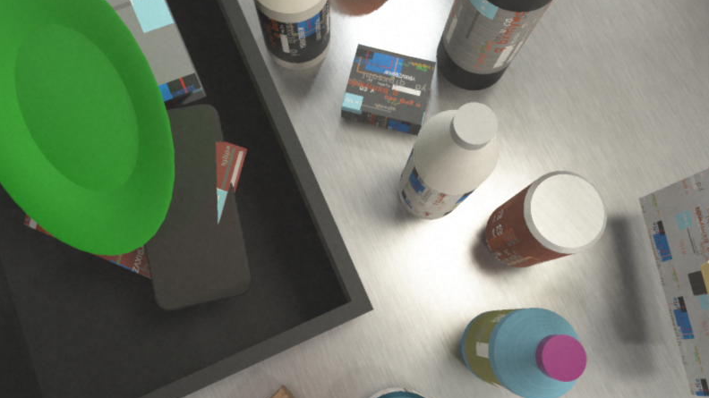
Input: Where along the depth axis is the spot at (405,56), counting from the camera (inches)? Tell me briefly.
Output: Close to 21.4 in.
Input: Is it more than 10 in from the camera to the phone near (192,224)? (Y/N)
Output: Y.
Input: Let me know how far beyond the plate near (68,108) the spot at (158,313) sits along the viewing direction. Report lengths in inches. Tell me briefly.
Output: 4.3 in.
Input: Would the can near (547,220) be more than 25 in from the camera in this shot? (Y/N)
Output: N.
